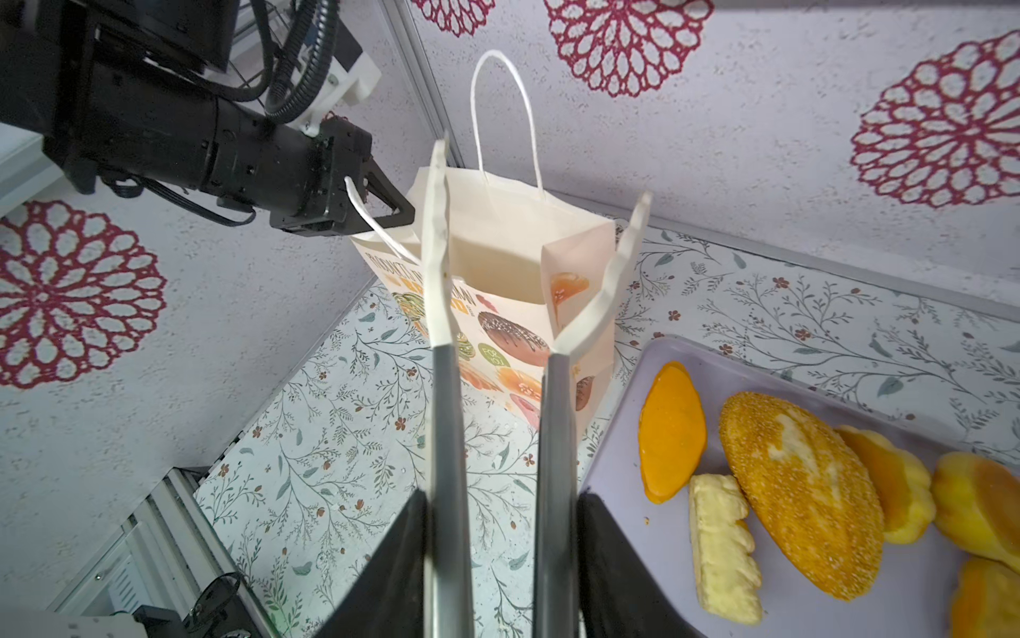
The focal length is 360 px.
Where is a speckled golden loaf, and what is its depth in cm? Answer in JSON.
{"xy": [802, 477], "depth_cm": 30.8}
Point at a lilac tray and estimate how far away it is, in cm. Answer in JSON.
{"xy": [904, 607], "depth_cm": 30.7}
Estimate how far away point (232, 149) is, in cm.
20.9
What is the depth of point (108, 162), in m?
0.18
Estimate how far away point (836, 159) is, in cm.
42.8
